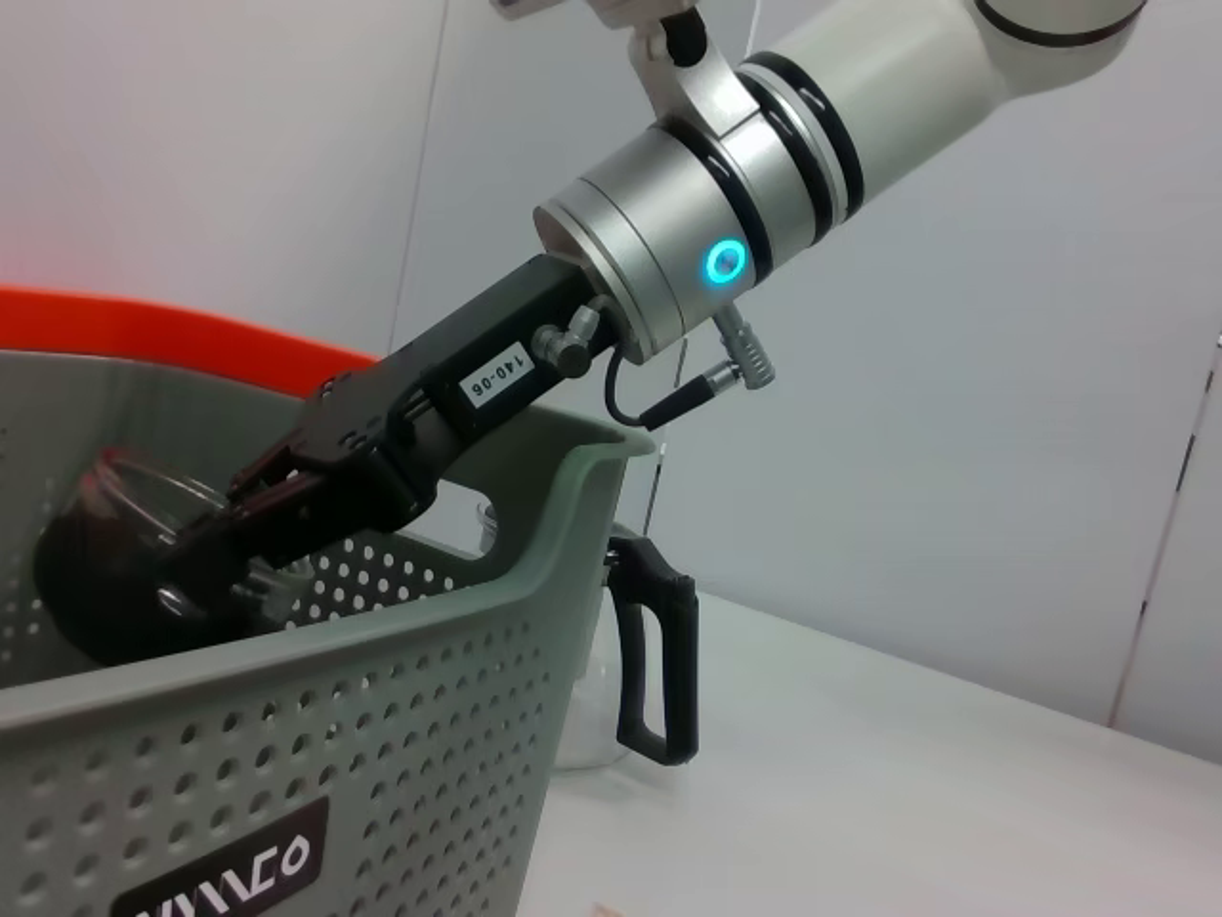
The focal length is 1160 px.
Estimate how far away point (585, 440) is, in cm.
40.0
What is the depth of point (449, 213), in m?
0.67
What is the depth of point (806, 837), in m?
0.56
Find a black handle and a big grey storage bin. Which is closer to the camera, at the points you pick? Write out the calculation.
Black handle: at (642, 581), depth ≈ 55.5 cm
Big grey storage bin: at (405, 705), depth ≈ 28.6 cm
Compare the depths: 28.6 < 55.5
Answer: big grey storage bin
